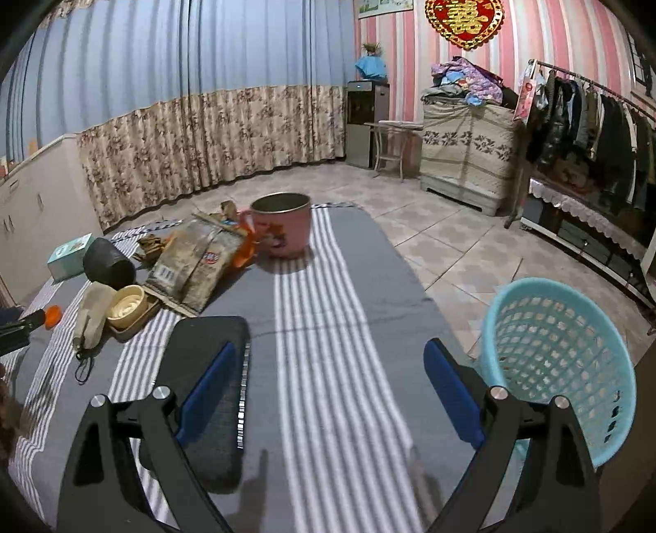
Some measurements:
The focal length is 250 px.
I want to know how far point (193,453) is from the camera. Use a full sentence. Measured from the camera, point (193,453) is 12 cm away.
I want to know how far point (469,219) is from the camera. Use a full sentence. Measured from the camera, point (469,219) is 161 cm away.
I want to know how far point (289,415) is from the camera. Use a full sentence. Measured from the camera, point (289,415) is 16 cm away.
